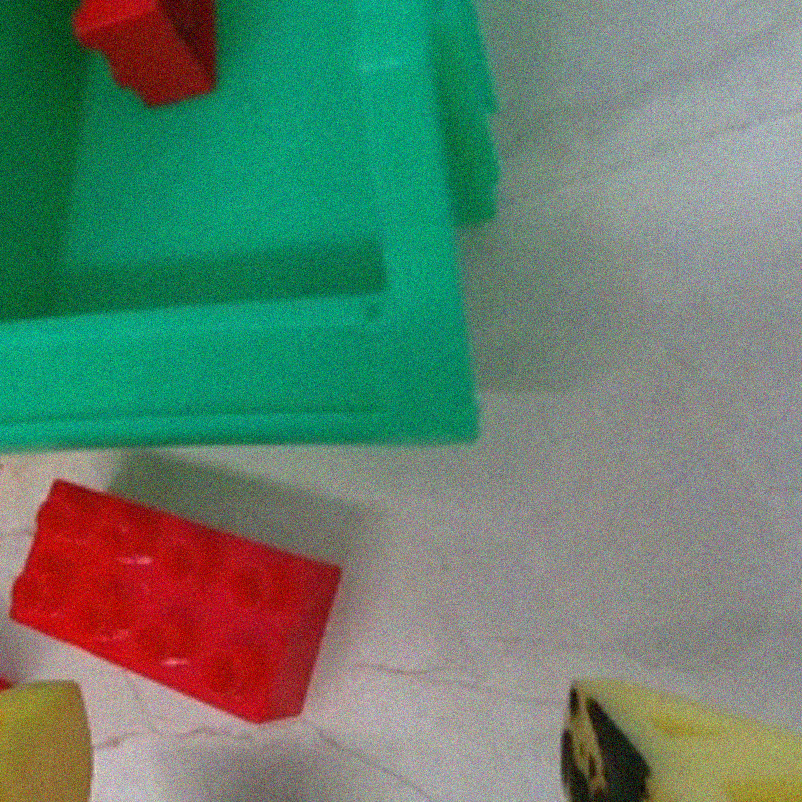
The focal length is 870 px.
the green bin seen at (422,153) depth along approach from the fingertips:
2 inches
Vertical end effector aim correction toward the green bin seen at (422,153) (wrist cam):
Up
